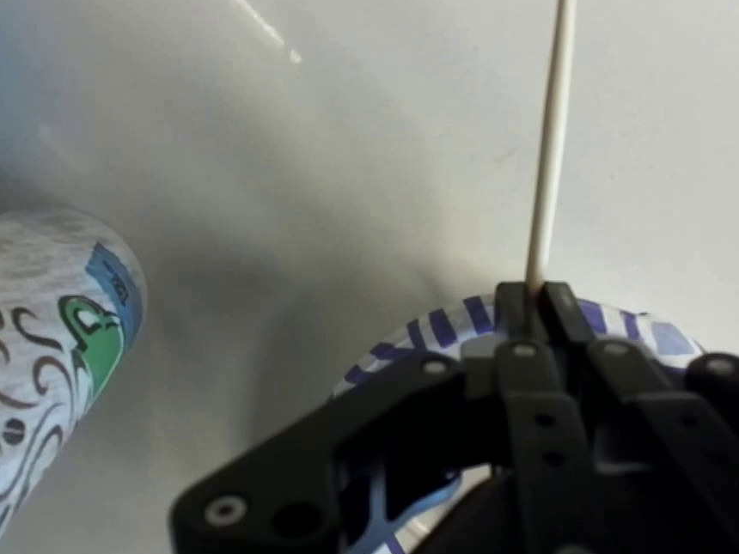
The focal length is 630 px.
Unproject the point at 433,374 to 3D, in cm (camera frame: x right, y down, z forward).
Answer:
(1.2, 1.8, 11.7)

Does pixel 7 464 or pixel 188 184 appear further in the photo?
pixel 188 184

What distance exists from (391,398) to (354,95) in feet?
0.407

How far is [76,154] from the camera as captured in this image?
0.707 feet

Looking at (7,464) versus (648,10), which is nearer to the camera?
(7,464)

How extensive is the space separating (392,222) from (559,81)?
92mm

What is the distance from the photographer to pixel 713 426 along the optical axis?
3.68 inches

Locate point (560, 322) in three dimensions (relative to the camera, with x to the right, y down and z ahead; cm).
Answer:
(4.4, 1.0, 14.1)

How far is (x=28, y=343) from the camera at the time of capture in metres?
0.148

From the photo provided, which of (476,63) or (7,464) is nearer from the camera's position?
(7,464)

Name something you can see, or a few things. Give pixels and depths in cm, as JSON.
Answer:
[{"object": "chopstick", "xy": [551, 126], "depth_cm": 13.8}]

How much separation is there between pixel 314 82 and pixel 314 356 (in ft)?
0.316

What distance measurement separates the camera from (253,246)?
22.2cm

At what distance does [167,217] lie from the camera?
221mm

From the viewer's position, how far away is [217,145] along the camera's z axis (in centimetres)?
21.2

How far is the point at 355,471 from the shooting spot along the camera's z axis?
3.86 inches

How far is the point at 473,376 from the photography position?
127 mm

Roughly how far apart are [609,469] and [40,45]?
0.206 meters
